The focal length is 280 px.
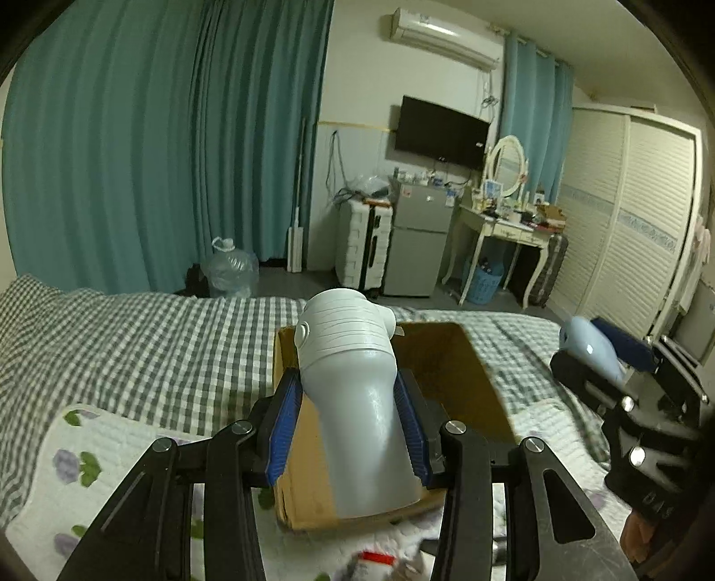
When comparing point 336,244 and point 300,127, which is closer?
point 300,127

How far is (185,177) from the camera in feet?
4.996

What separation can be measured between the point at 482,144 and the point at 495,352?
1918mm

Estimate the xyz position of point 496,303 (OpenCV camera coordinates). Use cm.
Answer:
(121.8, -2.0, 199.9)

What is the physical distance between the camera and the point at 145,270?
1.174m

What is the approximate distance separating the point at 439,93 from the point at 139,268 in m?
2.230

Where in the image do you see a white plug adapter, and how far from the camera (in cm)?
(358,402), 8.6 cm

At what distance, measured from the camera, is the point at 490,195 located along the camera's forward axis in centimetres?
174.0

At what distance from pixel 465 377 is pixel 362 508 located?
0.836 ft

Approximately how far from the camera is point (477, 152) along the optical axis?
5.473 feet

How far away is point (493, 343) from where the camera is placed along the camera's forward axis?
0.461 m

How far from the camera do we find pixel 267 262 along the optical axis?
2142 millimetres

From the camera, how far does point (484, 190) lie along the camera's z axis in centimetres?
174.8

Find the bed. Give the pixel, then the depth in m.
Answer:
[134,349], 0.314 m

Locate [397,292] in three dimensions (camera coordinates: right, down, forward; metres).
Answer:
(0.349, -0.093, 1.878)

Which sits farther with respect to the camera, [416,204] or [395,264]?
[395,264]

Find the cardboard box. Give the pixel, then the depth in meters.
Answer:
(452, 371), 0.319 meters

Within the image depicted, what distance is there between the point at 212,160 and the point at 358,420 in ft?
6.956

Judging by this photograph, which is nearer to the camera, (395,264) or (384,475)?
(384,475)

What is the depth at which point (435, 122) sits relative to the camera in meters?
1.542
